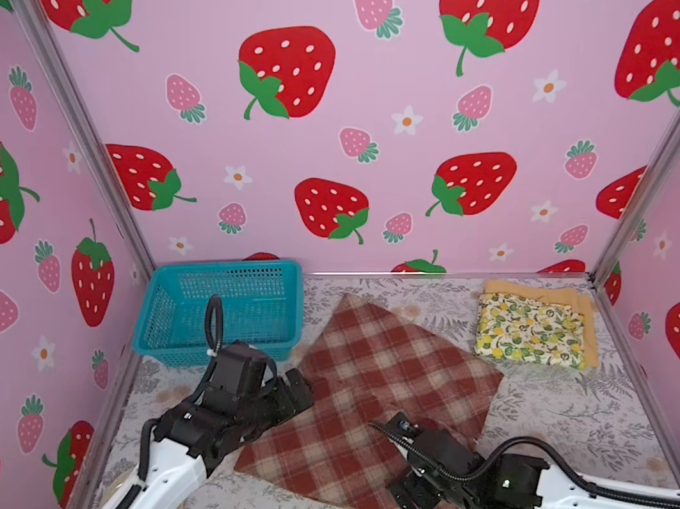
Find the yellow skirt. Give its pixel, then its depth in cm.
(567, 297), 118.2 cm
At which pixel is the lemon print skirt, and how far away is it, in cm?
(544, 334), 107.9 cm
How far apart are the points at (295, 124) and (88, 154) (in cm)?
43.0
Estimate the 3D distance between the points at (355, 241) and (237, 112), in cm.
40.6
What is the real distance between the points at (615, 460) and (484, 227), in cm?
59.3
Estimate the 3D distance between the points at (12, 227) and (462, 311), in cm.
93.5
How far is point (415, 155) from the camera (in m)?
1.014
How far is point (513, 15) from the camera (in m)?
0.811
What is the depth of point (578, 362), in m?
1.017
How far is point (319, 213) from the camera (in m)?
1.134
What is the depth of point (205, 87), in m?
0.905
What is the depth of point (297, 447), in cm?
92.2
